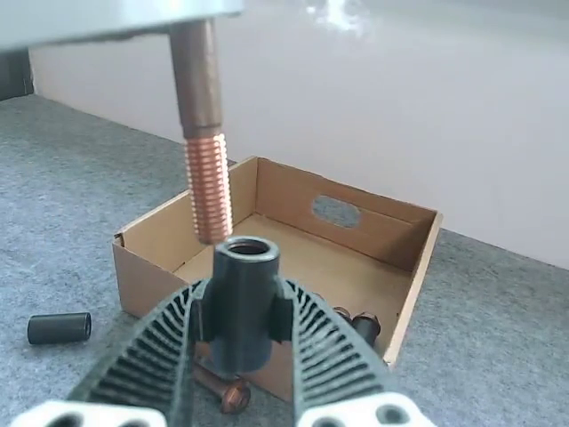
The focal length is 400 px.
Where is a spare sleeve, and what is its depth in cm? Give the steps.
Position in the image: (59, 328)
Edges: (58, 314), (60, 344)
Size in pixels = sqrt((60 - 58)^2 + (344 - 314)^2) = 30 px
Real size ≈ 1.9 cm
Depth = focal length * real size / size in pixels = 400 * 1.9 / 30 = 25.3 cm
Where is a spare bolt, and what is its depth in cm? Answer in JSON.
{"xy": [223, 388], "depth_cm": 23.6}
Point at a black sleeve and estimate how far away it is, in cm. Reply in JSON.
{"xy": [242, 268], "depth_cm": 10.6}
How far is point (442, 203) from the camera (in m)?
0.450
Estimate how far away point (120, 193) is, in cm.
43.6
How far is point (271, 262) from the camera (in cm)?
10.9
